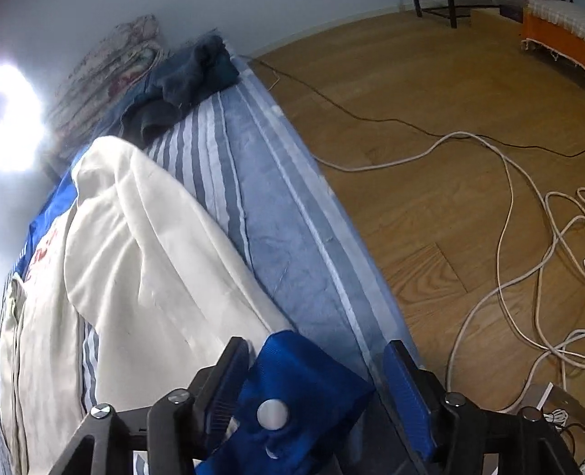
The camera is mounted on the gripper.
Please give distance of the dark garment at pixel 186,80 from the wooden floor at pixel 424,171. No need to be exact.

approx 55 centimeters

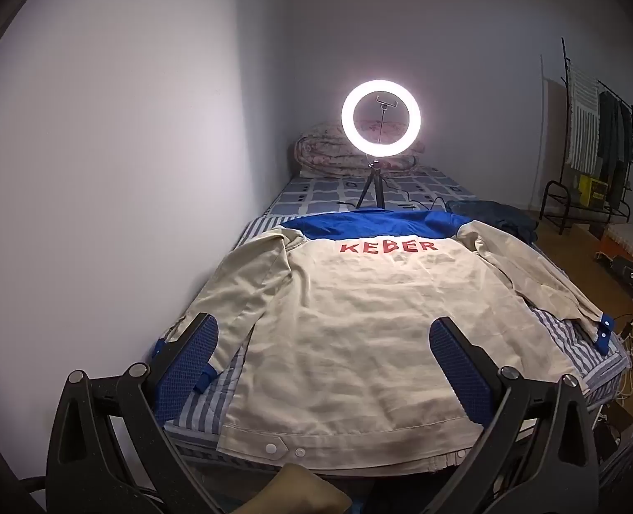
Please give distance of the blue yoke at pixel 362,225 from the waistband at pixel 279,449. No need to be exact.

approx 64 centimeters

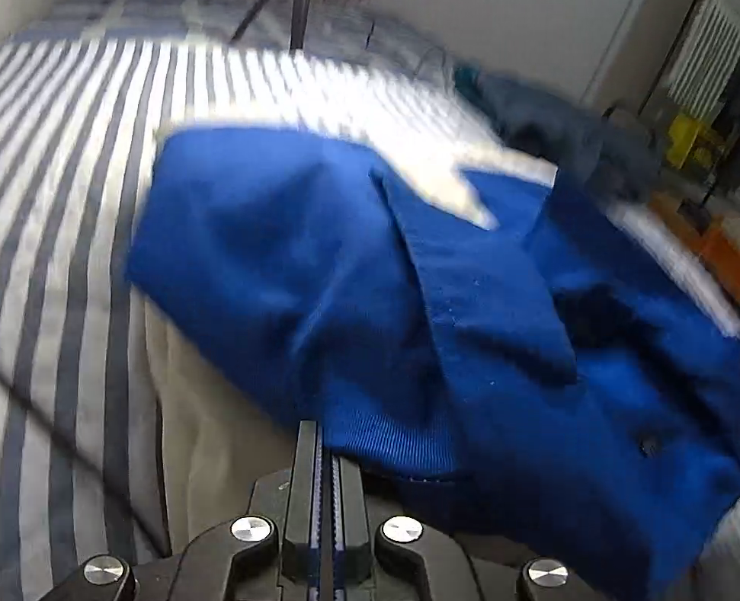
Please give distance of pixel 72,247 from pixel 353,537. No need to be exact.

approx 22 centimeters

